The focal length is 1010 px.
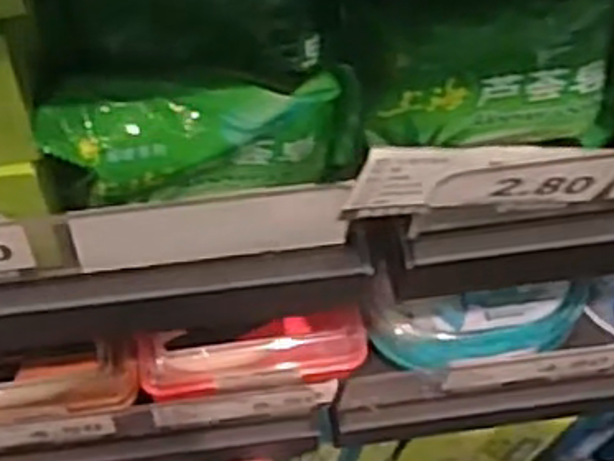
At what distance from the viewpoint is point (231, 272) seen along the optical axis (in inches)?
14.01

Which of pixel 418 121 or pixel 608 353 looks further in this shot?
pixel 608 353

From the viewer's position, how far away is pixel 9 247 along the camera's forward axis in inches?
12.47

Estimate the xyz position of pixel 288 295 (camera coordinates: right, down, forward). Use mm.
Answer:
(-10, 31, 494)

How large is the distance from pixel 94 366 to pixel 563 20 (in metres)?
0.28

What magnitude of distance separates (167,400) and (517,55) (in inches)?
10.62

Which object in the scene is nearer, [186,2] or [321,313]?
[186,2]

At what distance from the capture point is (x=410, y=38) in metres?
0.31

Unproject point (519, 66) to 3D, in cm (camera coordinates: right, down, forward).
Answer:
(6.8, -5.4, 33.2)

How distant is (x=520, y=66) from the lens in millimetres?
332

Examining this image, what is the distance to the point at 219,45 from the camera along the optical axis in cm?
33.1

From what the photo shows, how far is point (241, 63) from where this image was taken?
0.33 m

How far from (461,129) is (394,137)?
2.4 cm

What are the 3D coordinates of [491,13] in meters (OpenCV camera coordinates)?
(0.057, -0.068, 0.316)

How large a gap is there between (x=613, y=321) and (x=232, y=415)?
207 mm

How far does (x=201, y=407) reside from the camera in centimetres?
50.5

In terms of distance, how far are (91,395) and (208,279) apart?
16.0 centimetres

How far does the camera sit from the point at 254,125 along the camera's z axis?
11.61 inches

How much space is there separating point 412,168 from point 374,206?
2.4 cm

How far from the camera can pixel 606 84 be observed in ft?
1.16
